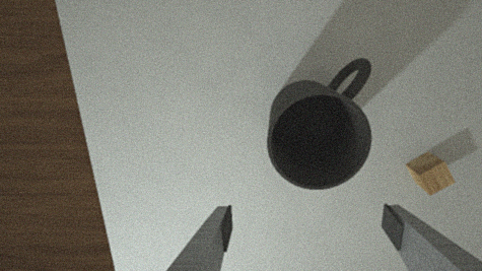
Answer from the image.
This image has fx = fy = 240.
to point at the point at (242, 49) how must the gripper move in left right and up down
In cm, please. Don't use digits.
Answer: five centimetres to the left, eight centimetres up
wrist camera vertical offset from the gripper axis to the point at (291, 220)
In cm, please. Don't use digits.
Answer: fourteen centimetres down
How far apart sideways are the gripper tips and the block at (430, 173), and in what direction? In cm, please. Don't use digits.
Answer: sixteen centimetres to the right
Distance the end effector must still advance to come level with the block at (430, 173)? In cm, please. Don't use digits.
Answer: fifteen centimetres
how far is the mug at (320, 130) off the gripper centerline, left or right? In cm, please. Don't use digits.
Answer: four centimetres to the right
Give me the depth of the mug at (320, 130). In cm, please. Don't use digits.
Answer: twenty-eight centimetres
